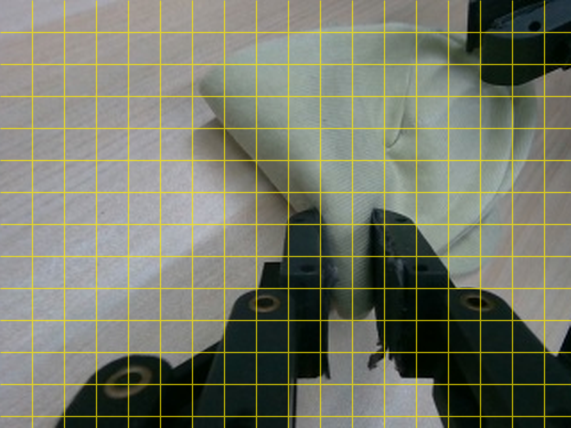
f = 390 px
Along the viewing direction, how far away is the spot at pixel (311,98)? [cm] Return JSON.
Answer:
{"value_cm": 9.7}
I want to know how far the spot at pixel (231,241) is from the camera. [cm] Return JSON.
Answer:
{"value_cm": 11.3}
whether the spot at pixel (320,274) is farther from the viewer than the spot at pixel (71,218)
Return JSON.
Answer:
{"value": false}
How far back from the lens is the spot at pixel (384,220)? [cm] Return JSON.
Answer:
{"value_cm": 8.7}
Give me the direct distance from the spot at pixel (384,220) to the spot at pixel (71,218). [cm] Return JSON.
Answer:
{"value_cm": 7.8}
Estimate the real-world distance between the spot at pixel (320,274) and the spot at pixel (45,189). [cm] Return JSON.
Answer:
{"value_cm": 7.7}
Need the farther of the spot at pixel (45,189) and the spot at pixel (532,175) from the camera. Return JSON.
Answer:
{"value": "spot at pixel (532,175)"}
